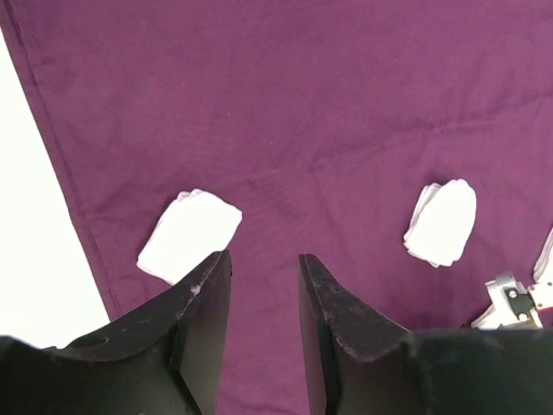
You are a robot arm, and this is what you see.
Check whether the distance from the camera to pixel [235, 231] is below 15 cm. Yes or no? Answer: No
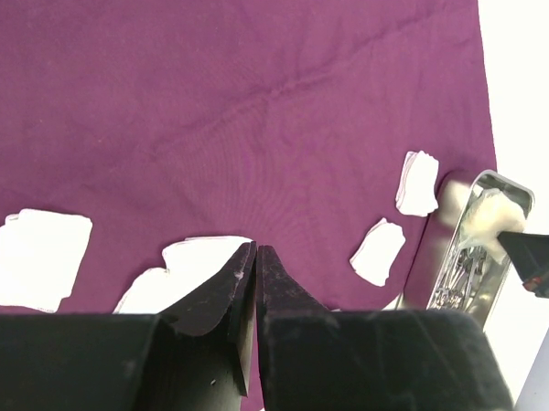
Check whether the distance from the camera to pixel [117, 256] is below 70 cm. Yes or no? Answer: Yes
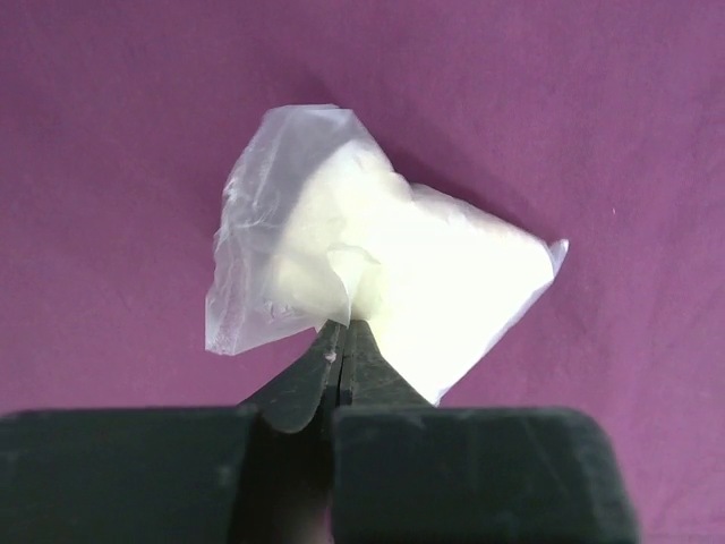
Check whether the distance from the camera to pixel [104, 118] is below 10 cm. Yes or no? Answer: No
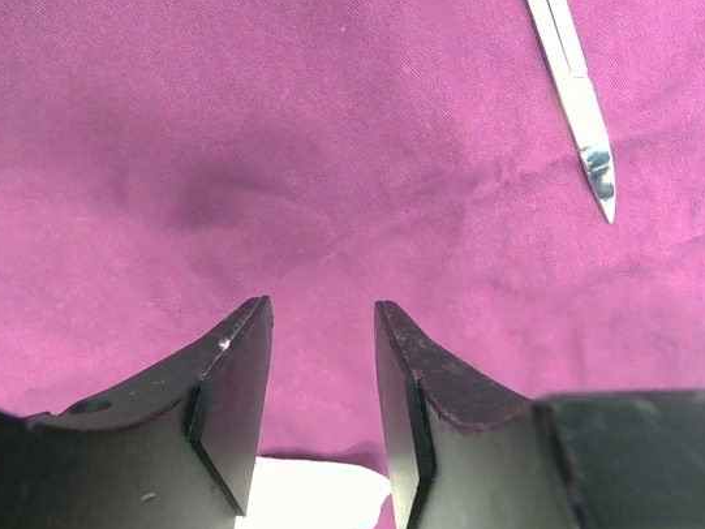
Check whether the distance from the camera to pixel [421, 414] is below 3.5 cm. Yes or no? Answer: No
